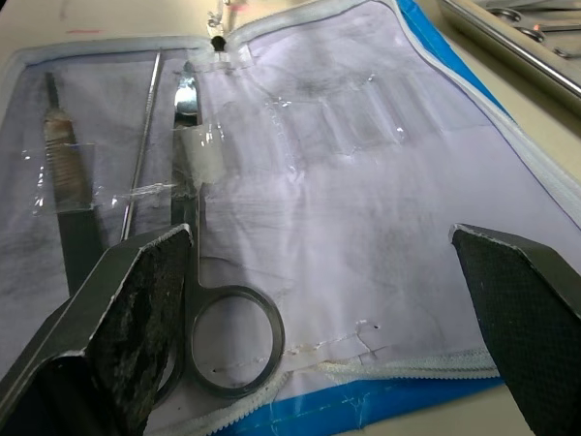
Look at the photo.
Estimate the distance from the camera to pixel [477, 104]. (Unit: cm)
Answer:
approximately 13.6cm
Distance from camera to the flat handle near [67, 179]: does it exceed 20cm?
Answer:
no
closer to camera: the thin rod near [141, 149] or pixel [402, 307]?
Answer:
pixel [402, 307]
Give me the difference in range between pixel [459, 130] and pixel [255, 210], the first being farther. (Unit: cm)
Answer:
approximately 2.0cm
In this picture, how far from the camera is pixel [284, 322], in cm?
Answer:
approximately 9.0cm
